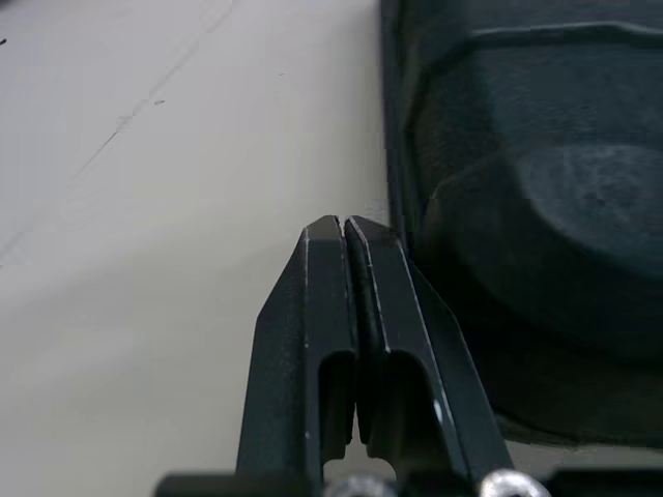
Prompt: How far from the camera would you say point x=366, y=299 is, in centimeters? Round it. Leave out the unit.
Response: 7

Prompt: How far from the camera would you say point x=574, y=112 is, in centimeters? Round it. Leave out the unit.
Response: 7

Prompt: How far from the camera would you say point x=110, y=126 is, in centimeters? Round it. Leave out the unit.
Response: 21

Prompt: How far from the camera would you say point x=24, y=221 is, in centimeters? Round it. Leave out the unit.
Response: 17

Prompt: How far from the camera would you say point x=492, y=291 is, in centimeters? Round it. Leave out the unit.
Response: 6

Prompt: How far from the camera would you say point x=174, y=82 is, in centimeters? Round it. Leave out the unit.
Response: 23

